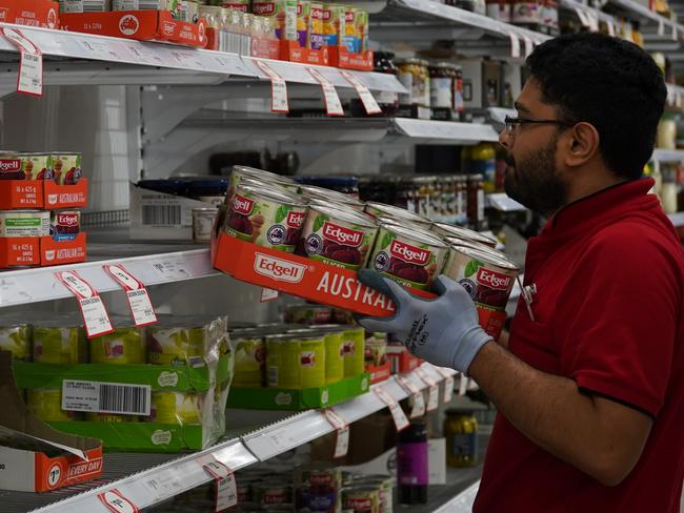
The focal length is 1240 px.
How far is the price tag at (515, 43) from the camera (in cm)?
450.8
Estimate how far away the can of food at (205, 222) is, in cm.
273.6
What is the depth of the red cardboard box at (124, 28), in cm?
229.9
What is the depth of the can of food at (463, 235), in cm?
260.5
